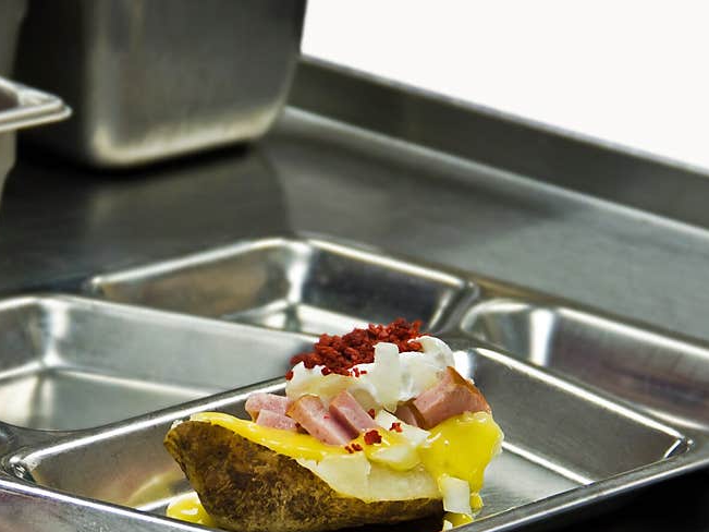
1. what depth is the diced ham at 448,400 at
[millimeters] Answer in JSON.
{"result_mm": 663}
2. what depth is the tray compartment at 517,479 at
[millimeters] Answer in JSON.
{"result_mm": 724}
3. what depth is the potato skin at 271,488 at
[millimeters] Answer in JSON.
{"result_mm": 641}
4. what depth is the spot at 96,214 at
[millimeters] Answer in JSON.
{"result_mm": 945}
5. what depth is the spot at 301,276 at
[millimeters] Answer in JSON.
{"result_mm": 877}
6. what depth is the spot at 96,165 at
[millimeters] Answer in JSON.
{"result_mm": 979}
